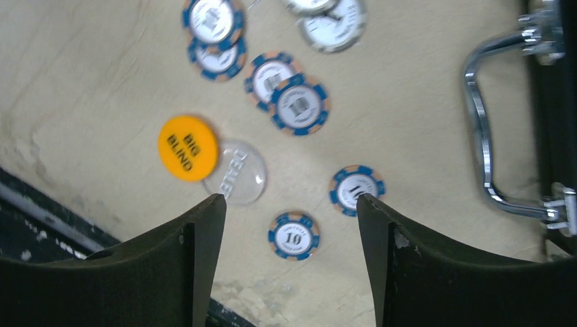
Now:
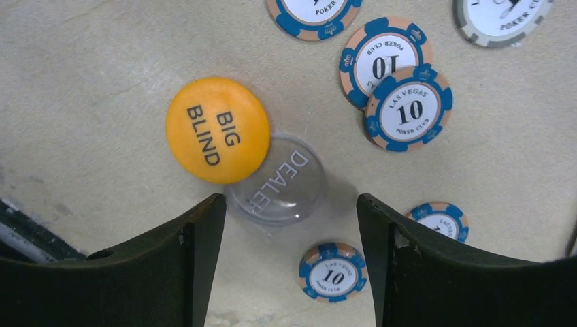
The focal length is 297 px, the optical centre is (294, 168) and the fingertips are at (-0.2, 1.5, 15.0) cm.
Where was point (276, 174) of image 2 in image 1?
[229, 168]
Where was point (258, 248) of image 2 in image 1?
[237, 226]
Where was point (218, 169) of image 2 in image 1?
[192, 173]
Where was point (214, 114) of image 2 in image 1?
[182, 137]
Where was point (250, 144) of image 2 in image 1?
[205, 151]
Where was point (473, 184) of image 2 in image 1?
[373, 147]
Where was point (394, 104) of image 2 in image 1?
[285, 104]
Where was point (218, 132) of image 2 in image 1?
[186, 148]
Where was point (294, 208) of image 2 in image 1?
[250, 191]
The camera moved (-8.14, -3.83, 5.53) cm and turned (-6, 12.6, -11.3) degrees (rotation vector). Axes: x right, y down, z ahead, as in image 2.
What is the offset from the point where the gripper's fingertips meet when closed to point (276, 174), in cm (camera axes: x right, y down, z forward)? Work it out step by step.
Match in image 1: (229, 168)
Lens distortion: small
Without the rotation = (229, 168) rotated by (6, -12.6, 11.3) degrees = (160, 115)
Disparity in x = 160 - 276 = -116 px
Pixels from centre = 160 - 294 = -134 px
Depth = (focal length * move right - pixels from centre * move ahead) / disparity = (297 * (-8.14) - (-134) * 5.53) / (-116) = (-2417.58 - (-741.02)) / (-116) = -1676.56 / (-116) = 14.5 cm
Right of the camera = (x - centre x) * depth / focal length = (276 - 294) * 14.5 / 297 = -0.9 cm
Down from the camera = (y - centre y) * depth / focal length = (174 - 168) * 14.5 / 297 = 0.3 cm
Offset = (right, down, depth) - fingertips = (-0.9, 0.3, 14.5) - (-0.2, 1.5, 15.0) = (-0.7, -1.2, -0.5) cm
If I closed now, would that point be between the fingertips? maybe
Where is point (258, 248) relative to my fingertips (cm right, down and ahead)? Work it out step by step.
Match in image 1: (237, 226)
Lens distortion: small
Without the rotation = (237, 226) rotated by (6, -12.6, 11.3) degrees = (159, 178)
Disparity in x = 159 - 258 = -99 px
Pixels from centre = 159 - 294 = -135 px
Depth = (focal length * move right - pixels from centre * move ahead) / disparity = (297 * (-8.14) - (-135) * 5.53) / (-99) = (-2417.58 - (-746.55)) / (-99) = -1671.03 / (-99) = 16.9 cm
Right of the camera = (x - centre x) * depth / focal length = (258 - 294) * 16.9 / 297 = -2.0 cm
Down from the camera = (y - centre y) * depth / focal length = (248 - 168) * 16.9 / 297 = 4.6 cm
Offset = (right, down, depth) - fingertips = (-2.0, 4.6, 16.9) - (-0.2, 1.5, 15.0) = (-1.8, 3.1, 1.9) cm
If I closed now, would that point be between the fingertips? no
